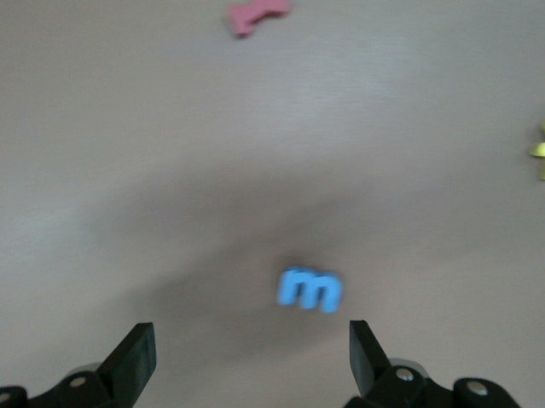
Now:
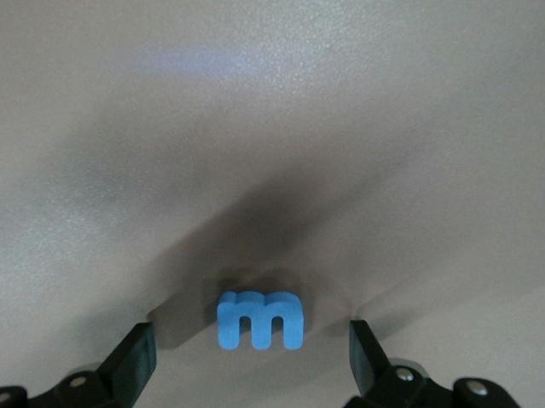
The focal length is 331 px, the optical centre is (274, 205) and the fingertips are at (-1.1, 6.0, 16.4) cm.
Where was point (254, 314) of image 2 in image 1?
[307, 282]
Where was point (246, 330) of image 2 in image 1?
[298, 294]
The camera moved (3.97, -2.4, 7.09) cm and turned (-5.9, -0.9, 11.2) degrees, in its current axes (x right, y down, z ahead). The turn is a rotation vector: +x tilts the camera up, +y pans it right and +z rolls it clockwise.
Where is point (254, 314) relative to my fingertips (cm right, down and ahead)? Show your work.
In image 1: (307, 282)
Lens distortion: small
Corrected for the turn = (307, 282) rotated by (5.9, 0.9, -11.2) degrees = (322, 239)
Parallax in y = 239 - 314 = -75 px
Pixels from centre = 239 - 205 = 34 px
Depth = (focal length · move down - pixels from centre · move ahead) / parallax = (331 · (-2.4) - 34 · 7.09) / (-75) = (-794.4 - 241.06) / (-75) = -1035.46 / (-75) = 13.8 cm
Right of the camera = (x - centre x) · depth / focal length = (254 - 274) · 13.8 / 331 = -0.8 cm
Down from the camera = (y - centre y) · depth / focal length = (314 - 205) · 13.8 / 331 = 4.5 cm
From the fingertips = (right, down, depth) - fingertips = (-0.8, 4.5, 13.8) - (-1.1, 6.0, 16.4) = (0.3, -1.5, -2.6) cm
Between the fingers? maybe
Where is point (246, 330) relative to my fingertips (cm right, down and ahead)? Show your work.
In image 1: (298, 294)
Lens distortion: small
Corrected for the turn = (298, 294) rotated by (5.9, 0.9, -11.2) degrees = (316, 252)
Parallax in y = 252 - 330 = -78 px
Pixels from centre = 252 - 205 = 47 px
Depth = (focal length · move down - pixels from centre · move ahead) / parallax = (331 · (-2.4) - 47 · 7.09) / (-78) = (-794.4 - 333.23) / (-78) = -1127.63 / (-78) = 14.5 cm
Right of the camera = (x - centre x) · depth / focal length = (246 - 274) · 14.5 / 331 = -1.2 cm
Down from the camera = (y - centre y) · depth / focal length = (330 - 205) · 14.5 / 331 = 5.5 cm
From the fingertips = (right, down, depth) - fingertips = (-1.2, 5.5, 14.5) - (-1.1, 6.0, 16.4) = (-0.1, -0.5, -1.9) cm
Between the fingers? yes
